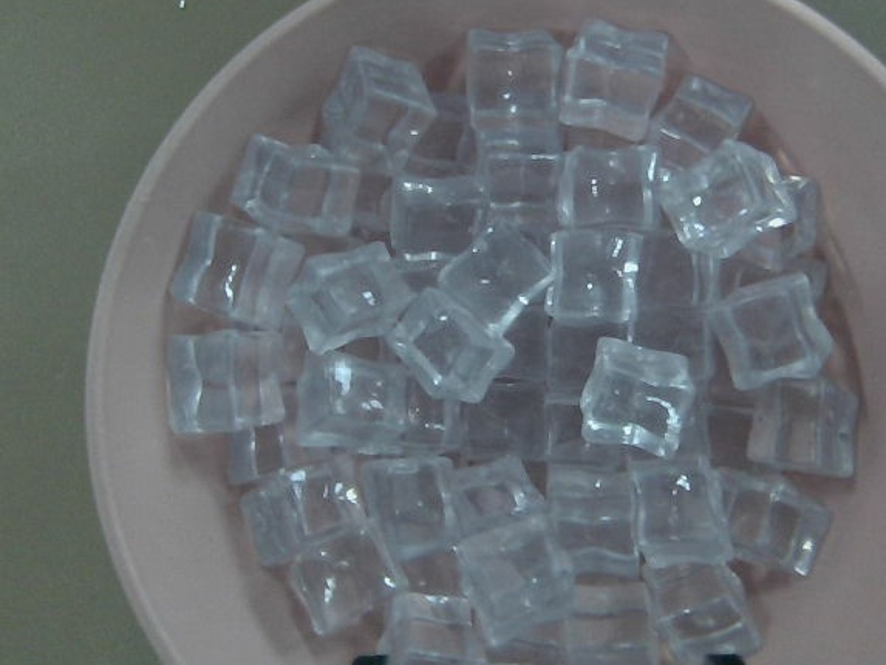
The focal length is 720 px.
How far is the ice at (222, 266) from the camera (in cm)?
17.0
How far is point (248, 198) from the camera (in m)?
0.18
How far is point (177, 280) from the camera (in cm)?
17.2
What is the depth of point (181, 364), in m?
0.17
